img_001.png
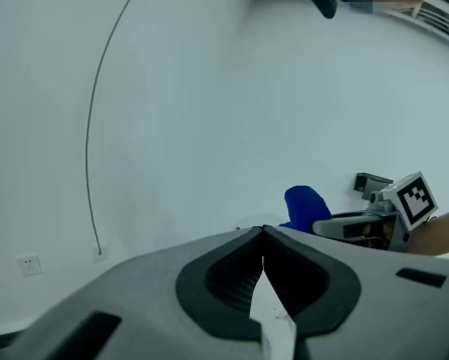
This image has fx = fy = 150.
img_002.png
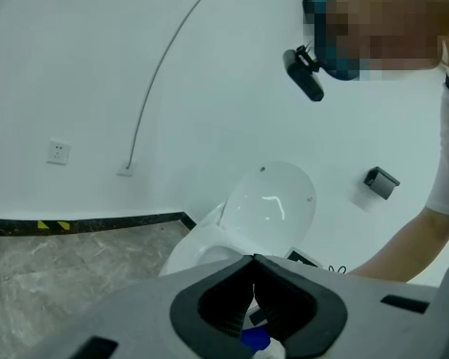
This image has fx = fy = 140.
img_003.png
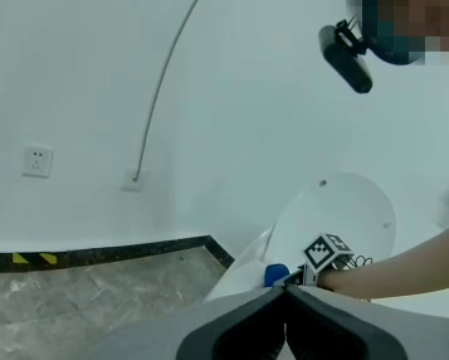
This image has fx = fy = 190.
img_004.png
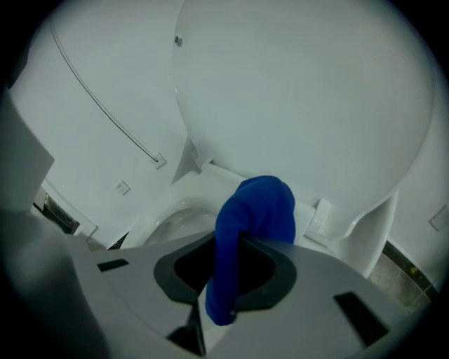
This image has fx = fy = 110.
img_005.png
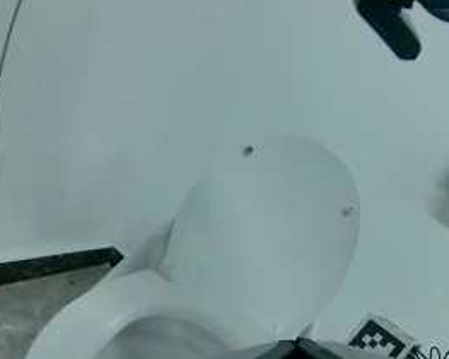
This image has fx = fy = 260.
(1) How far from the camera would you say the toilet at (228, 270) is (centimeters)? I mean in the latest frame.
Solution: 52.4 cm
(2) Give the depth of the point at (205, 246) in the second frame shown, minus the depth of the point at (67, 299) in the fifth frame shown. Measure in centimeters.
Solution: -36.0 cm
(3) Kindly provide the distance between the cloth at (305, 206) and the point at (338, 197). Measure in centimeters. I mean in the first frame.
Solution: 65.4 cm
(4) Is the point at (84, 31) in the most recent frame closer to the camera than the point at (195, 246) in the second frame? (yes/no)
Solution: no
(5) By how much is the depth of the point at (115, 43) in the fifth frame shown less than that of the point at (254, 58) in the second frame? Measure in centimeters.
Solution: 12.3 cm
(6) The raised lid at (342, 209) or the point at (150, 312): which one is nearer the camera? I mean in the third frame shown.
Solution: the raised lid at (342, 209)
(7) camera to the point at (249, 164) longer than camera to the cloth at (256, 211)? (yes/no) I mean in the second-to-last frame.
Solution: yes
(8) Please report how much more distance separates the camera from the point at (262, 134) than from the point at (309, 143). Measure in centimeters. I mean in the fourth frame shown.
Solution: 4.1 cm
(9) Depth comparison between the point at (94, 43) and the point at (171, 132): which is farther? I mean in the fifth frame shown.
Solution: the point at (171, 132)
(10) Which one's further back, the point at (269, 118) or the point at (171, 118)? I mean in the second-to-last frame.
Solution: the point at (171, 118)
